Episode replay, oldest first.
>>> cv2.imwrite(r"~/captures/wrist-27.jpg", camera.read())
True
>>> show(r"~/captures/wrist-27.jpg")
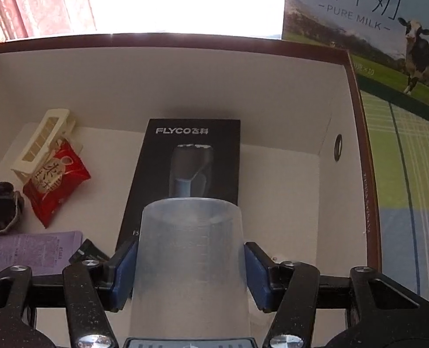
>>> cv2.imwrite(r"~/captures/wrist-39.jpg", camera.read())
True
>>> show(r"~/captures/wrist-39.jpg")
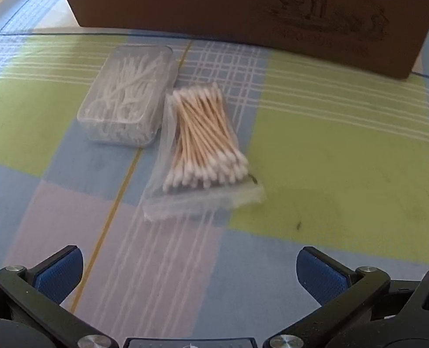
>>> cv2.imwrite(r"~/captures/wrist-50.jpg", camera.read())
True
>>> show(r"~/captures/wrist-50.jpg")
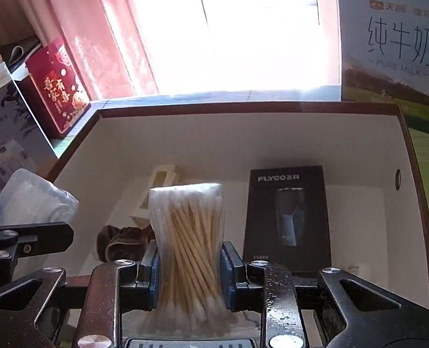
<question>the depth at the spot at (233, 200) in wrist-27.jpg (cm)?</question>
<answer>22.7 cm</answer>
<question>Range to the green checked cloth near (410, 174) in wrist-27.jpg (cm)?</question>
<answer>29.0 cm</answer>
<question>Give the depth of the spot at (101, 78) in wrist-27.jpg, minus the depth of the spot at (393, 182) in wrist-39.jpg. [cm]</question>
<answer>6.7 cm</answer>
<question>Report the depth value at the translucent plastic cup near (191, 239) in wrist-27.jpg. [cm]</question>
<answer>12.6 cm</answer>
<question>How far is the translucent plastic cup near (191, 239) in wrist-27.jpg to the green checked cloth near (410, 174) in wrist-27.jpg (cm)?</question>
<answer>26.6 cm</answer>
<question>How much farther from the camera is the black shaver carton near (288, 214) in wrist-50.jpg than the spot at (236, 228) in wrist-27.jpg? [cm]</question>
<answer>16.8 cm</answer>
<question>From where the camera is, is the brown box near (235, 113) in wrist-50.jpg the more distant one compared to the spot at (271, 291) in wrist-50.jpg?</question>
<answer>yep</answer>
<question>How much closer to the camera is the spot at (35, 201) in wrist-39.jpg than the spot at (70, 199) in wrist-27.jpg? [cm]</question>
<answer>6.0 cm</answer>
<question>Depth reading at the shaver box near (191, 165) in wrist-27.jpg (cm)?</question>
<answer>24.4 cm</answer>
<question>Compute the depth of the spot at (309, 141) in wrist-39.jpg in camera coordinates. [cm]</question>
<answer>22.7 cm</answer>
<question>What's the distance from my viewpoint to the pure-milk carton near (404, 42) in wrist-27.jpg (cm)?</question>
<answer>28.7 cm</answer>
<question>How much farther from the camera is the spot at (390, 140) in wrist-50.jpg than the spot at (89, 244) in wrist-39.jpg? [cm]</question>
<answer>9.0 cm</answer>
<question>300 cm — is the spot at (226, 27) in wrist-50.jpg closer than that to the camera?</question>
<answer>yep</answer>
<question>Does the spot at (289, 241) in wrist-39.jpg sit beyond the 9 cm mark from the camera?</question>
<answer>yep</answer>
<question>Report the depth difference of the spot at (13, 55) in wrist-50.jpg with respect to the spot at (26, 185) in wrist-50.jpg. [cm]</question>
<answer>98.9 cm</answer>
